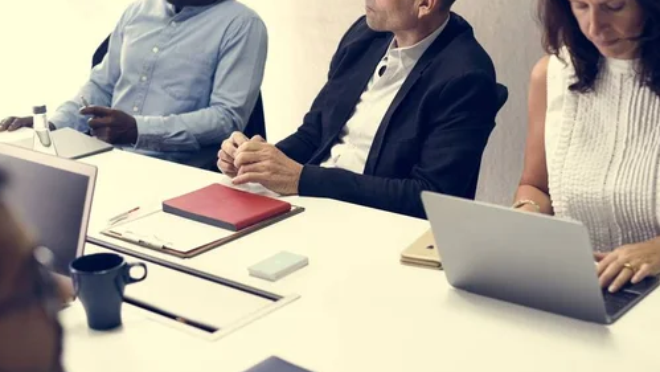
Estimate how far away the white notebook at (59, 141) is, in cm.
241.8
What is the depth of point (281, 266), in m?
1.539
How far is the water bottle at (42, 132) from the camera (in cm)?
224.0
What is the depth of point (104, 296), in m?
1.315
